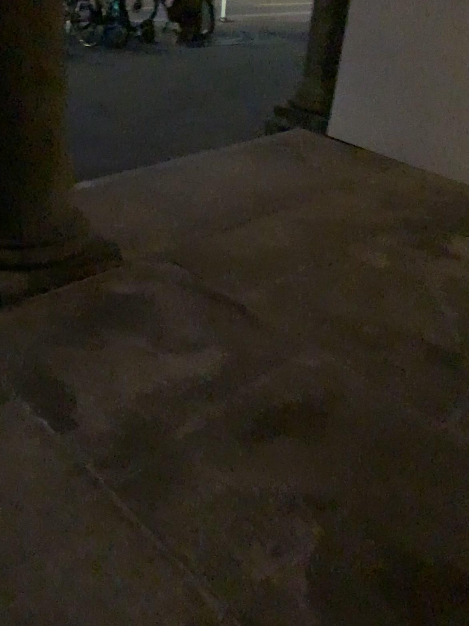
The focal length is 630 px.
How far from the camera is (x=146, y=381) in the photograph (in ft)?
7.19

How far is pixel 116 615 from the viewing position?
58.3 inches

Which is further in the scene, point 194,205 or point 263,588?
point 194,205

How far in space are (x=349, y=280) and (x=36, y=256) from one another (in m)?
1.39

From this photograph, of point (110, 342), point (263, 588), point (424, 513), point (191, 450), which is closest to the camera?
point (263, 588)

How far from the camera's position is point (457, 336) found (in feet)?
8.48

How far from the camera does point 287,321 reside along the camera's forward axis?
2.58m

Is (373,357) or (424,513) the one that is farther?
(373,357)

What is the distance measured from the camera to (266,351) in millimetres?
2405

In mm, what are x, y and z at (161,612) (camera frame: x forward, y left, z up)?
(1498, 172, -703)

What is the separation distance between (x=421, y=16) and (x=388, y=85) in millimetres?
455

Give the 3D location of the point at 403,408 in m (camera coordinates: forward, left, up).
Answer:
(2.20, -0.58, -0.33)

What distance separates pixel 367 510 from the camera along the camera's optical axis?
5.93 feet

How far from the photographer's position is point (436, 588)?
162 cm

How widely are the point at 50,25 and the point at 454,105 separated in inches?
103

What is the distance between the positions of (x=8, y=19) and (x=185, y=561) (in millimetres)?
1822

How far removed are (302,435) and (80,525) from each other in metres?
0.74

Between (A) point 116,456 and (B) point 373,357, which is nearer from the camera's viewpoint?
(A) point 116,456

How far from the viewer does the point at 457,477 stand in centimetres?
195

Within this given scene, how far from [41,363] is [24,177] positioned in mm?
740

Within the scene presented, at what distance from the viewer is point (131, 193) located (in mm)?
3585

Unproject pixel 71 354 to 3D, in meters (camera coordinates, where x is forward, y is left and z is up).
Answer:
(2.28, 0.59, -0.15)

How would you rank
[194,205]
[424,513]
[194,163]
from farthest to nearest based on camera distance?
1. [194,163]
2. [194,205]
3. [424,513]
